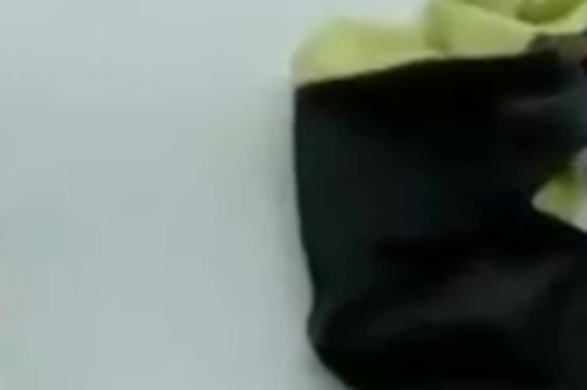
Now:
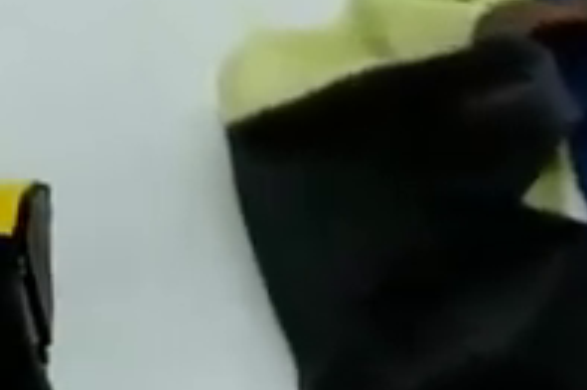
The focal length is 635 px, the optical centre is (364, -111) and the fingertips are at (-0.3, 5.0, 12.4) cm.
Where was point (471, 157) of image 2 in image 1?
[498, 153]
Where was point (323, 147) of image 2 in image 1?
[379, 118]
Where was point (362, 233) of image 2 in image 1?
[397, 196]
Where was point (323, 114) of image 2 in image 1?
[383, 89]
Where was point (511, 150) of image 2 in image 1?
[534, 151]
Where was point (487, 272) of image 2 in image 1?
[495, 258]
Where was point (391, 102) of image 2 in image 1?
[442, 91]
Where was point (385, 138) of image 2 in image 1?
[429, 123]
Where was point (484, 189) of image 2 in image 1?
[503, 184]
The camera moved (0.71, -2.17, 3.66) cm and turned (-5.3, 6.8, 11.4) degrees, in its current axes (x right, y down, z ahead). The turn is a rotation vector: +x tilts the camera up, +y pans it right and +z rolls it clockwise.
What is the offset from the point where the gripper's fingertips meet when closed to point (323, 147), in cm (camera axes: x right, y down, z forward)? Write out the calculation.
In image 1: (379, 118)
Lens distortion: significant, but it mostly cancels in the depth
Corrected for the turn = (379, 118) rotated by (5.3, -6.8, -11.4) degrees = (343, 54)
Disparity in y = 54 - 147 = -93 px
Pixels from centre = 54 - (-111) = 165 px
Depth = (focal length * move down - pixels from centre * move ahead) / disparity = (635 * (-2.17) - 165 * 3.66) / (-93) = (-1377.95 - 603.9) / (-93) = -1981.85 / (-93) = 21.3 cm
Right of the camera ≈ -1.5 cm
Down from the camera ≈ 9.2 cm
Offset = (right, down, depth) - fingertips = (-1.5, 9.2, 21.3) - (-0.3, 5.0, 12.4) = (-1.2, 4.2, 8.9) cm
Between the fingers? no
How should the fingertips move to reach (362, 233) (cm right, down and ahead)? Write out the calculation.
In image 1: (397, 196)
Lens distortion: too large to triangulate
Depth by eye ≈ 17.9 cm
Right of the camera ≈ -0.1 cm
Down from the camera ≈ 10.9 cm
Offset = (right, down, depth) - fingertips = (-0.1, 10.9, 17.9) - (-0.3, 5.0, 12.4) = (0.2, 5.9, 5.5) cm
Between the fingers? no
